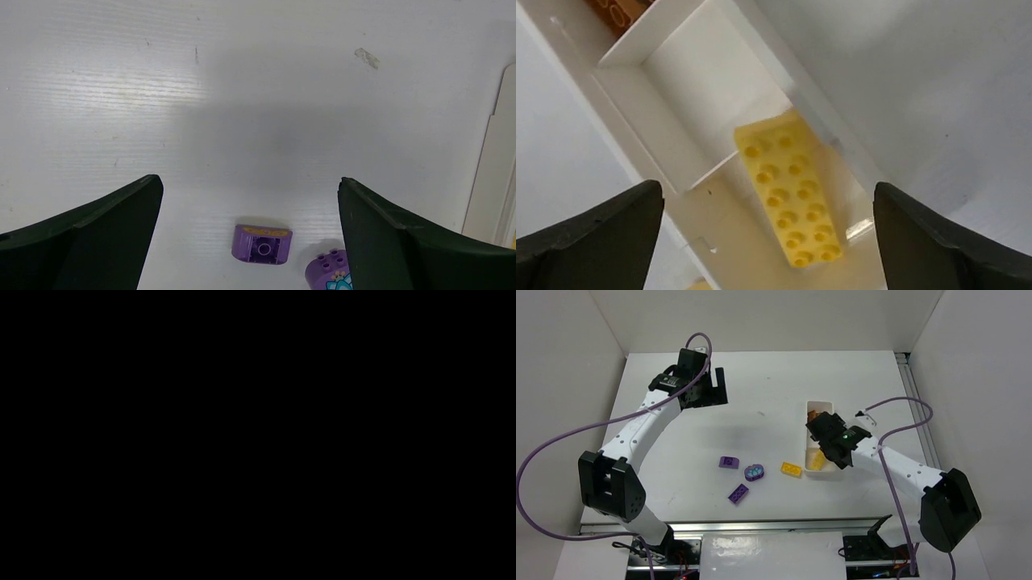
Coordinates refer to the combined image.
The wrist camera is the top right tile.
Query: Let me know the depth of the flat yellow studded brick at 789,195. Use mm.
Result: That's 208 mm.
Query: Let me know the depth of the long white plastic tray at 554,38. Use mm.
Result: That's 217 mm.
Query: 20 mm of clearance, enough for the flat yellow studded brick at 789,195? (Y/N)
Result: N
